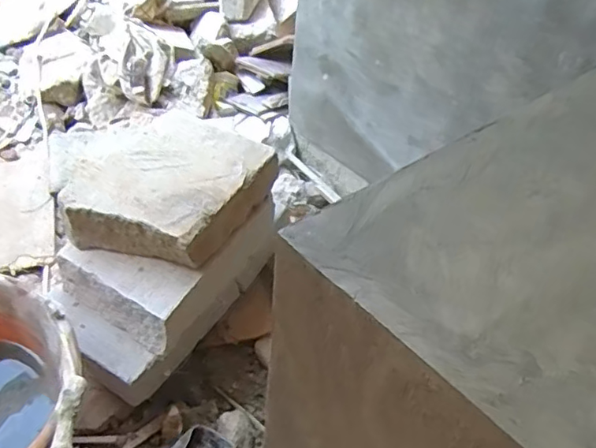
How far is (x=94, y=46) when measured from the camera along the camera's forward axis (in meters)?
1.21

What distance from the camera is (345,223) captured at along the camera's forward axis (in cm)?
20.9

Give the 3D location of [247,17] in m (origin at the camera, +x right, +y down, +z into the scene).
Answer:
(-0.115, -0.467, 1.255)

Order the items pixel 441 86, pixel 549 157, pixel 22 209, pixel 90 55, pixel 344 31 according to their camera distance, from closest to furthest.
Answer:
1. pixel 549 157
2. pixel 441 86
3. pixel 344 31
4. pixel 22 209
5. pixel 90 55

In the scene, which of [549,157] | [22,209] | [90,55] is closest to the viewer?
[549,157]

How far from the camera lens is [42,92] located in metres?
1.18

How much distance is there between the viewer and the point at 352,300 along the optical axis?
18.5cm

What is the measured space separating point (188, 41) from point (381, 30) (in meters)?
0.57

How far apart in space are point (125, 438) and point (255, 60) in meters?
0.78

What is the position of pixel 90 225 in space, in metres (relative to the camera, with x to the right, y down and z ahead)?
(-0.281, 0.002, 0.751)

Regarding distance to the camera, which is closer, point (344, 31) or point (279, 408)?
point (279, 408)

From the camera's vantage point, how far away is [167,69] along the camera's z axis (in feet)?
3.77

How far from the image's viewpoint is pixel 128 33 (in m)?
1.15

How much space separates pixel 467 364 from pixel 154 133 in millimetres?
749

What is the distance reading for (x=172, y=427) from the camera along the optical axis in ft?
2.54

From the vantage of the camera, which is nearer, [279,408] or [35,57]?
[279,408]

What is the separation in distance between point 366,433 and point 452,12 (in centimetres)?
67.6

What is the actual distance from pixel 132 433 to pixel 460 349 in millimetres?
726

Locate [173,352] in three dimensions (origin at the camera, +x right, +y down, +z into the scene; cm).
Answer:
(-17.3, 17.9, 77.3)

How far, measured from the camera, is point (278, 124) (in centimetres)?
113.8

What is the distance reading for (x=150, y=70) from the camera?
1.12 meters

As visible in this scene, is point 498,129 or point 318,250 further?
point 498,129

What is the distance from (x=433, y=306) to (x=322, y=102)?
897 millimetres
